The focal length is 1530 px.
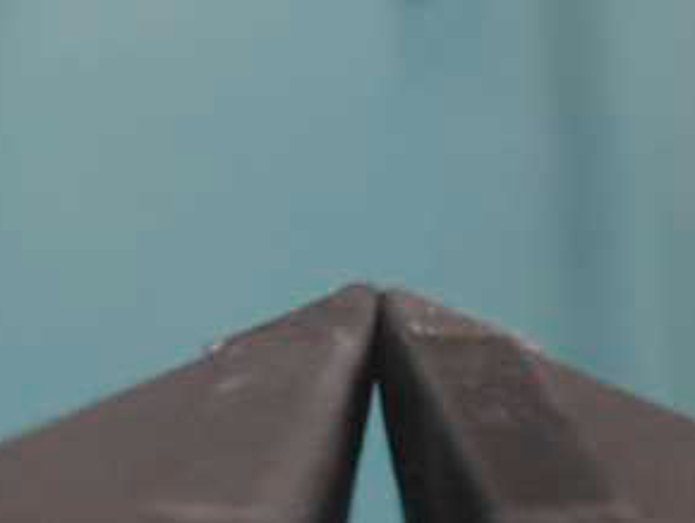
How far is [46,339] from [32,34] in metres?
0.108

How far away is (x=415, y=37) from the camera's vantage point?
0.469 metres

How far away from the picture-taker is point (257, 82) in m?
0.456

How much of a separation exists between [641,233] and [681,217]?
0.54 inches

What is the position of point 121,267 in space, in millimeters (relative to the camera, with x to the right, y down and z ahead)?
(-62, 2, 418)

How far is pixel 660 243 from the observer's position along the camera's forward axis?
0.430m

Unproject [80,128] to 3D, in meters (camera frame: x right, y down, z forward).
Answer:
(-0.078, -0.039, 0.444)

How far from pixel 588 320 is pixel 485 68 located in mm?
92

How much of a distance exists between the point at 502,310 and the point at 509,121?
0.218 ft

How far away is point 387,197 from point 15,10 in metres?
0.132

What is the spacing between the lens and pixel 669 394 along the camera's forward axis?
403 millimetres

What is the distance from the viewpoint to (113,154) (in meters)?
0.439

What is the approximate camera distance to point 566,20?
475mm

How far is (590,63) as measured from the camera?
466 mm

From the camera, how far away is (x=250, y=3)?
0.474 metres

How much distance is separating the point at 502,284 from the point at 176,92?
0.114 m

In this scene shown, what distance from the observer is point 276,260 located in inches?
16.58

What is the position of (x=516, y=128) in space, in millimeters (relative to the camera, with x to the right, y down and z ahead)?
(50, -39, 451)
